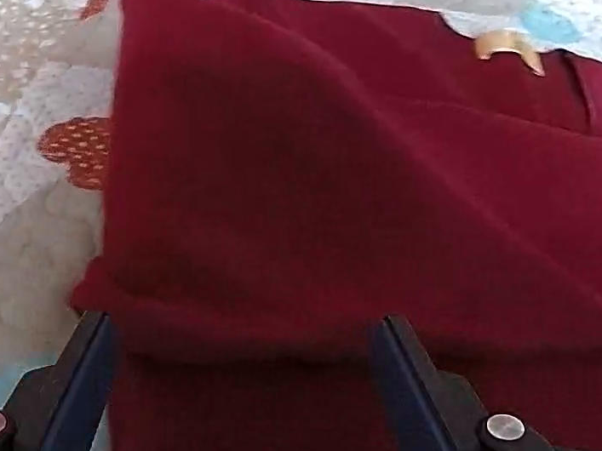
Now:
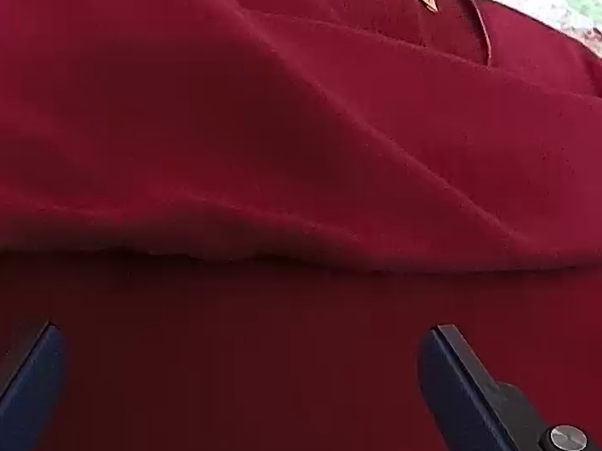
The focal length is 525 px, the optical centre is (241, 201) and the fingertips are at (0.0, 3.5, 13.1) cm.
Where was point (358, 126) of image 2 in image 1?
[480, 216]
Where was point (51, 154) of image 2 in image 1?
[218, 263]
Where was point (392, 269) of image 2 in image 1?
[515, 357]
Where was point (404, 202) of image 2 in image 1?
[528, 291]
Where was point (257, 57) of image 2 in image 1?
[388, 150]
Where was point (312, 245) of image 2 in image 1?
[453, 340]
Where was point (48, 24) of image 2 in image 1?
[202, 126]
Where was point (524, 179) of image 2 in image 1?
out of view
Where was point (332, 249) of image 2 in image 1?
[469, 343]
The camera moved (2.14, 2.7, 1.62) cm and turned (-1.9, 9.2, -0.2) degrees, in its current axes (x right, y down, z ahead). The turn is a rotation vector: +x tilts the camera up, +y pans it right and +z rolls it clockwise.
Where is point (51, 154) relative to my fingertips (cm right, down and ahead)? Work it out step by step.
Same point in image 1: (218, 263)
Lens distortion: small
Corrected for the turn = (218, 263) rotated by (1.9, -9.2, 0.2) degrees = (132, 246)
Shift in y = 246 − 154 = 92 px
Pixels from centre = 246 − 201 = 45 px
Depth = (focal length × move down − pixels from centre × move ahead) / shift = (525 × 2.7 − 45 × 1.62) / 92 = (1417.5 − 72.9) / 92 = 1344.6 / 92 = 14.6 cm
Right of the camera ≈ -5.6 cm
Down from the camera ≈ -1.4 cm
From the fingertips = (right, down, depth) − fingertips = (-5.6, -1.4, 14.6) − (0.0, 3.5, 13.1) = (-5.6, -4.9, 1.5) cm
Between the fingers? no
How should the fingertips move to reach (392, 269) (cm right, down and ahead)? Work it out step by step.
Same point in image 1: (515, 357)
Lens distortion: too large to triangulate
Depth by eye ≈ 15.5 cm
Right of the camera ≈ 4.6 cm
Down from the camera ≈ 2.1 cm
From the fingertips = (right, down, depth) − fingertips = (4.6, 2.1, 15.5) − (0.0, 3.5, 13.1) = (4.6, -1.4, 2.4) cm
Between the fingers? no
